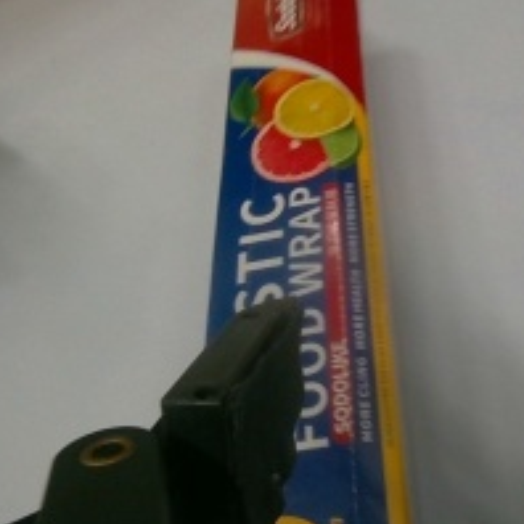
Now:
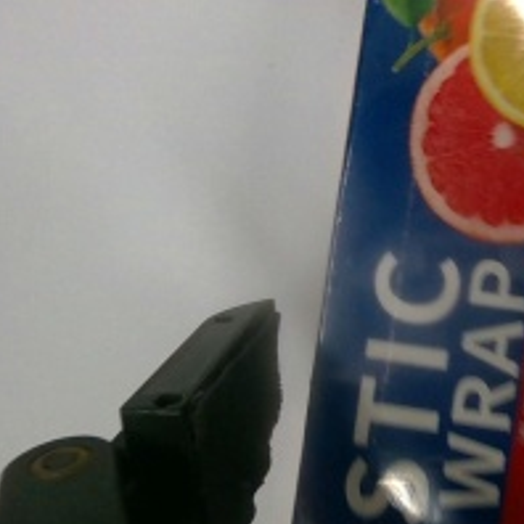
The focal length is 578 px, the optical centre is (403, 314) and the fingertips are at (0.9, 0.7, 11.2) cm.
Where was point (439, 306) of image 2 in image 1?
[274, 213]
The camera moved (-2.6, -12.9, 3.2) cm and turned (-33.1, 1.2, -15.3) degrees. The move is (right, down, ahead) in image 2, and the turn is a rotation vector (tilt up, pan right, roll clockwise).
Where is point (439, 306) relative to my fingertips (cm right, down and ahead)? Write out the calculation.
Same point in image 1: (274, 213)
Lens distortion: small
Without the rotation = (274, 213) rotated by (33.1, -1.2, 15.3) degrees = (310, -275)
Disparity in y = -275 - 306 = -581 px
Pixels from centre = -275 - 314 = -589 px
Depth = (focal length · move down - pixels from centre · move ahead) / disparity = (578 · (-12.9) - (-589) · 3.2) / (-581) = (-7456.2 - (-1884.8)) / (-581) = -5571.4 / (-581) = 9.6 cm
Right of the camera = (x - centre x) · depth / focal length = (439 - 403) · 9.6 / 578 = 0.6 cm
Down from the camera = (y - centre y) · depth / focal length = (306 - 314) · 9.6 / 578 = -0.1 cm
From the fingertips = (right, down, depth) - fingertips = (0.6, -0.1, 9.6) - (0.9, 0.7, 11.2) = (-0.3, -0.8, -1.6) cm
Between the fingers? maybe
